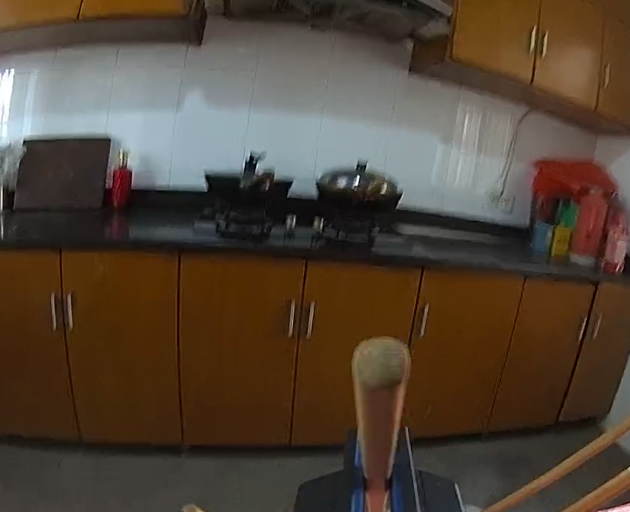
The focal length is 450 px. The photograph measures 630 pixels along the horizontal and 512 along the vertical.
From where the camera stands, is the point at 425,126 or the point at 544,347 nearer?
the point at 544,347

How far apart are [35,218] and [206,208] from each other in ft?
2.247

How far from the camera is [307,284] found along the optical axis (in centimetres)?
135.3

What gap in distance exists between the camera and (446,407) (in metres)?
1.549

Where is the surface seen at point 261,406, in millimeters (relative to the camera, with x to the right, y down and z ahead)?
(-185, 485, 1416)

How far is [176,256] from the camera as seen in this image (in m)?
1.263

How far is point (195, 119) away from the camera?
172.2cm

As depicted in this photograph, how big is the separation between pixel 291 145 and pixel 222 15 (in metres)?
0.644

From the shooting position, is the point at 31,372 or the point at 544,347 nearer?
the point at 31,372

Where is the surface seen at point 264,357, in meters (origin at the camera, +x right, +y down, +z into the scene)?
(-0.163, 0.314, 1.381)

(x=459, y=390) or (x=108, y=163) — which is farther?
(x=108, y=163)

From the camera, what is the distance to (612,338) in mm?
1625

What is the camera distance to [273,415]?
1432 millimetres

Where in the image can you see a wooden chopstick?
[380, 397]

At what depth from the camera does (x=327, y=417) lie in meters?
1.470

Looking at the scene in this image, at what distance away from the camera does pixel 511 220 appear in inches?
80.40

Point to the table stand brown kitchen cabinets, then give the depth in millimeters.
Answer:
[232, 353], 1360 millimeters

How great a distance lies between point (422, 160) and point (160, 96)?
113.9 cm

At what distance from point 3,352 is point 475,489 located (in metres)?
1.688
